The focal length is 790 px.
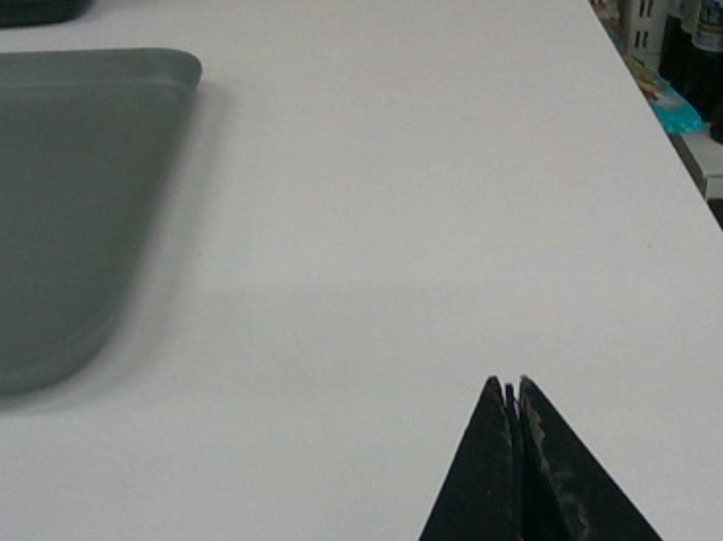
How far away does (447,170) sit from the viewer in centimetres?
36.5

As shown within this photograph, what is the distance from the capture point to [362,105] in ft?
1.391

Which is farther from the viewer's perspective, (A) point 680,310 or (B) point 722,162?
(B) point 722,162

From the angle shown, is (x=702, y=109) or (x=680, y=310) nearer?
(x=680, y=310)

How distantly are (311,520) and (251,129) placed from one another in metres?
0.239

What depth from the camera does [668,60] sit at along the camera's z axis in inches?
44.61

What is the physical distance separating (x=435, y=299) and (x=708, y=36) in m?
0.874

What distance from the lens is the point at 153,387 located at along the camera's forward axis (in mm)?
260

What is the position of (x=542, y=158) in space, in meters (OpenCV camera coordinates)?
(0.087, -0.054, 0.370)

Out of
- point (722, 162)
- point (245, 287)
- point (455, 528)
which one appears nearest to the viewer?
point (455, 528)

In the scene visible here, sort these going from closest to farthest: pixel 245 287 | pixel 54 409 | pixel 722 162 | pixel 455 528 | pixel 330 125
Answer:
pixel 455 528 → pixel 54 409 → pixel 245 287 → pixel 330 125 → pixel 722 162

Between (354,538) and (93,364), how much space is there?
11.1cm

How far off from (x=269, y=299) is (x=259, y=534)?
0.099 metres

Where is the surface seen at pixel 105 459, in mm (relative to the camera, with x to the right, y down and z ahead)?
(-74, 55, 239)

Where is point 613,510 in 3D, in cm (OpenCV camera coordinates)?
(2.4, 2.3, 7.6)

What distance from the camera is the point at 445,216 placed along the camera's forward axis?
33.4cm

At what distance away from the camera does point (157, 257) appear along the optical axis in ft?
1.042

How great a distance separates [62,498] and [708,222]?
0.259 meters

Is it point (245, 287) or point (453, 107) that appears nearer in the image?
point (245, 287)

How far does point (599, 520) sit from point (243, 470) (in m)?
0.171

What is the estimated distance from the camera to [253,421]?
0.247 metres

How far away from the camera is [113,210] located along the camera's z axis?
34.2 cm

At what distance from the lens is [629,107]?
16.03 inches
